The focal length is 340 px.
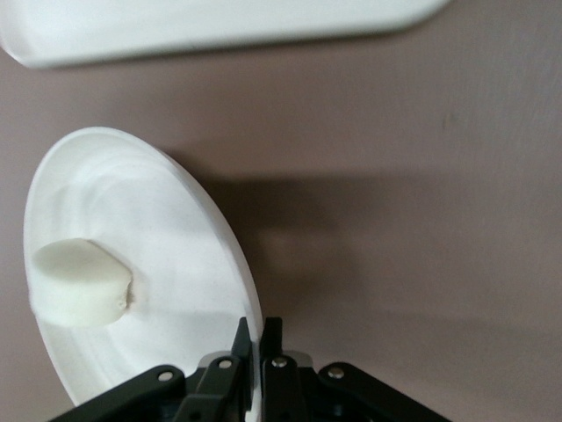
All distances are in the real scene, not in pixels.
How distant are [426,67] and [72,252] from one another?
0.22 meters

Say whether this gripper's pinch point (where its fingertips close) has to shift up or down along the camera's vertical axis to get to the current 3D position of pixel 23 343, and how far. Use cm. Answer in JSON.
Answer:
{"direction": "down", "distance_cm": 6.7}

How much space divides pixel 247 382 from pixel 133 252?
125 millimetres

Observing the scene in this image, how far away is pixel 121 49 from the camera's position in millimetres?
206

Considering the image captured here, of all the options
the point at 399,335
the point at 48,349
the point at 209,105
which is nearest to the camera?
the point at 399,335

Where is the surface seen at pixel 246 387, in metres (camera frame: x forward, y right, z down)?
(0.128, -0.014, 0.066)

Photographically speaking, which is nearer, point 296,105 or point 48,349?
point 296,105

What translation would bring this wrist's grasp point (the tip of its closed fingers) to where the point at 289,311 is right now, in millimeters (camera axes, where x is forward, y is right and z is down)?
(33, 14, -2)

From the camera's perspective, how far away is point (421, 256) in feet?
0.53

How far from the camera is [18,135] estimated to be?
0.27 m

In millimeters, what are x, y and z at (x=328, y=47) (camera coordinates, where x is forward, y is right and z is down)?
(162, 22, -79)

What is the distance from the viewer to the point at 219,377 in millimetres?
110

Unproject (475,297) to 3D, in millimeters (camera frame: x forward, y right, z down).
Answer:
(156, 89, 39)

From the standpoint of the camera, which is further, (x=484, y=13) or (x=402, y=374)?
(x=402, y=374)

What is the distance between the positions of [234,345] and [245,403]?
0.02 metres

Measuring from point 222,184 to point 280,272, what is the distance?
62mm

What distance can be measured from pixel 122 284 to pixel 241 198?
0.308 ft

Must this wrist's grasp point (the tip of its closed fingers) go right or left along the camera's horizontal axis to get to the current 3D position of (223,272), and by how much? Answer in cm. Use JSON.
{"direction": "left", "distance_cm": 2.1}

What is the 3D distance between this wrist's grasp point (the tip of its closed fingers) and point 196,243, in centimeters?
6.2

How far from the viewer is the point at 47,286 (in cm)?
19.1

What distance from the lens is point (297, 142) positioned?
178 mm

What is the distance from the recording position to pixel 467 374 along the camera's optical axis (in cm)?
16.3

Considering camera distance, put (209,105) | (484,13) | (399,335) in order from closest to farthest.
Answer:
(484,13) → (399,335) → (209,105)

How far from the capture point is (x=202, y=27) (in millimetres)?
180

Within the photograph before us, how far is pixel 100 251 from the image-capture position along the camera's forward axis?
21.8 cm

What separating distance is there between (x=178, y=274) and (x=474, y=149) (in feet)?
0.55

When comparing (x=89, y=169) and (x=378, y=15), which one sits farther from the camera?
(x=89, y=169)
